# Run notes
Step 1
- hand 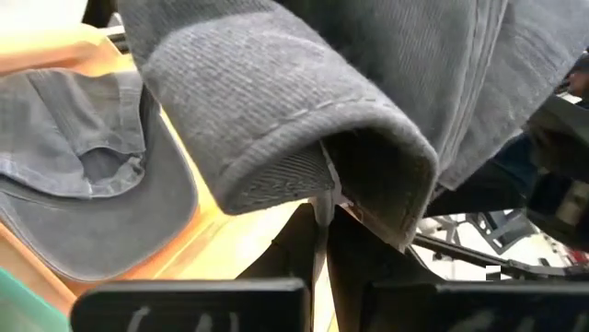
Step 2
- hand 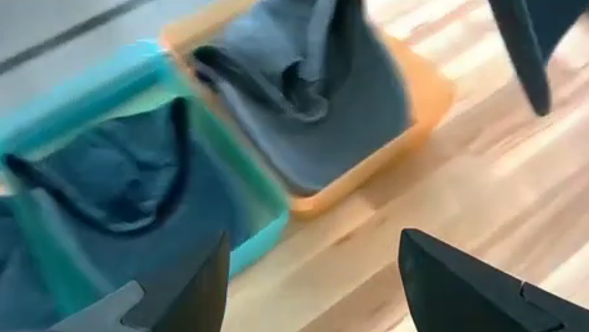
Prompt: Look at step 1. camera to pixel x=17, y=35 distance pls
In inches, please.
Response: 11.0 inches

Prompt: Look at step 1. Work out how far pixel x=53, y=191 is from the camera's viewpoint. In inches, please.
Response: 10.6 inches

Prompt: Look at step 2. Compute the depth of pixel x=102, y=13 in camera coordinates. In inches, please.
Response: 72.1 inches

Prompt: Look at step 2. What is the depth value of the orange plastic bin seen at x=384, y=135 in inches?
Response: 16.0 inches

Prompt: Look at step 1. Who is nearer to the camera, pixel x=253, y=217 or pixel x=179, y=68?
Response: Pixel x=179, y=68

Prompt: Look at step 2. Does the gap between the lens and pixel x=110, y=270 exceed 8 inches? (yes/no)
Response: Yes

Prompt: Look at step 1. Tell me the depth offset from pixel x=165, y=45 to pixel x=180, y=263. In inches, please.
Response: 10.8 inches

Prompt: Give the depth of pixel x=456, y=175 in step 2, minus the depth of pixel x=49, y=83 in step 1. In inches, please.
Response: 4.4 inches

